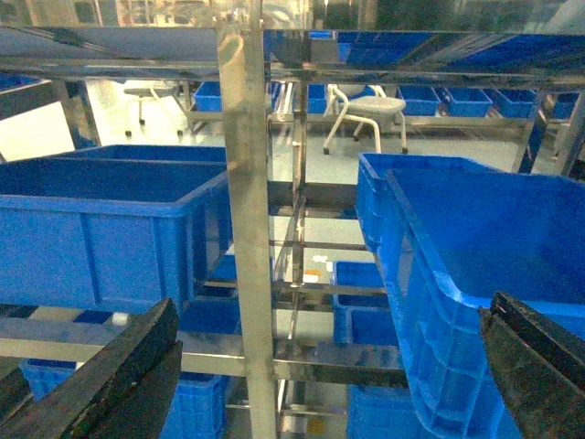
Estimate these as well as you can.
Input: Which is the more distant of the point at (478, 368) and the point at (26, 365)?
Output: point at (26, 365)
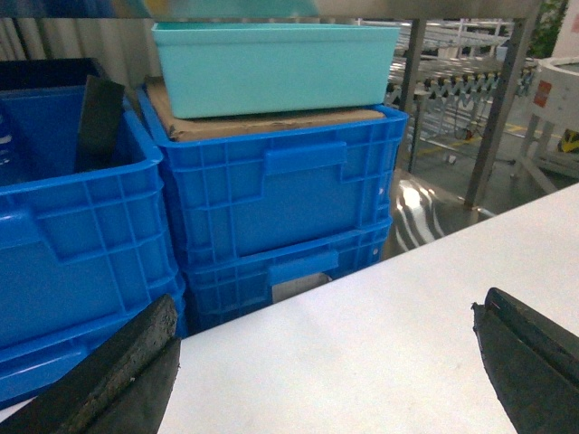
Input: Which is the more distant of the point at (553, 109) and the point at (225, 82)?
Output: point at (553, 109)
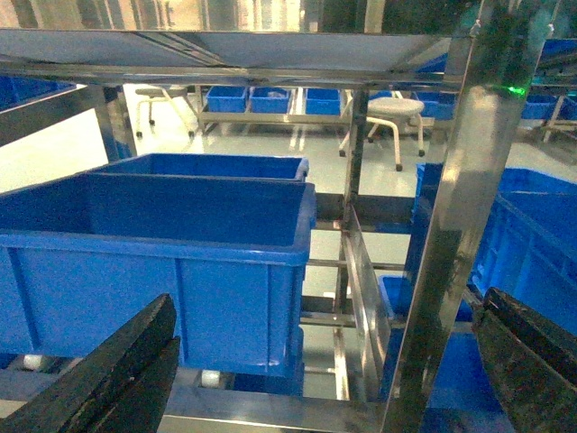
Input: Which is the more distant of the point at (24, 190) and the point at (270, 262)?
Output: point at (24, 190)
